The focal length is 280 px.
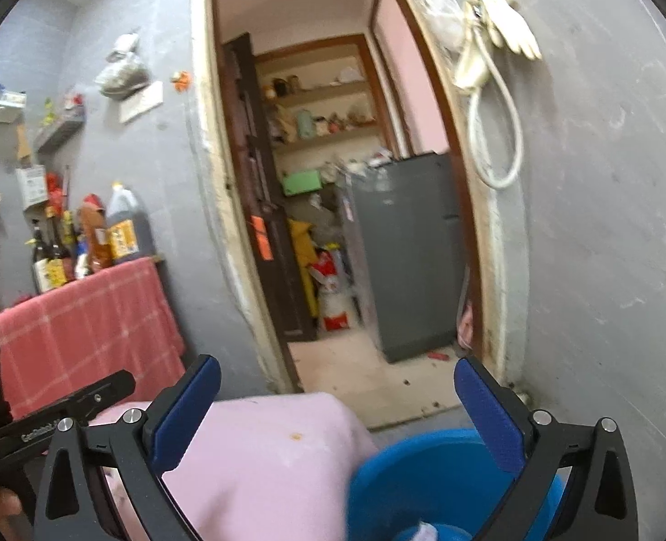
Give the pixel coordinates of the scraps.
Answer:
[423, 536]

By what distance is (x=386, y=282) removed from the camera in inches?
43.87

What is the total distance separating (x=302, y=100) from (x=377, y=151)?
0.687 meters

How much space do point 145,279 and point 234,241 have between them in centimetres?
26.7

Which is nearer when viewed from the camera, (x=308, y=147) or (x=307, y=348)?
(x=307, y=348)

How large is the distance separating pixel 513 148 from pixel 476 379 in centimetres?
80.6

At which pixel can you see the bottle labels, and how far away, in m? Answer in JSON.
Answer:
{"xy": [122, 241], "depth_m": 0.619}

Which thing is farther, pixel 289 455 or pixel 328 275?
pixel 328 275

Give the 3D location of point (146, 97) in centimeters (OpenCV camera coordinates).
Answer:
(-58.1, -54.4, 59.8)

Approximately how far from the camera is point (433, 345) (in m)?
1.195

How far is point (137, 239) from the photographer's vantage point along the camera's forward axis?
63.5cm

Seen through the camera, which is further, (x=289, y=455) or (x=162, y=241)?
(x=162, y=241)

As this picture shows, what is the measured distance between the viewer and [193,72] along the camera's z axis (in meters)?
0.602

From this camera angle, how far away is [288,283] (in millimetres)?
1553

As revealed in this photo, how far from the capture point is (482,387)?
0.082 m

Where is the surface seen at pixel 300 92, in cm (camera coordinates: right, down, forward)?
(-23.7, -128.6, 172.2)

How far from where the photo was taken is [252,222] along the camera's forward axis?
830mm

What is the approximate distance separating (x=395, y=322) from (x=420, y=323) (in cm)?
11.5

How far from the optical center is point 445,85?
0.644m
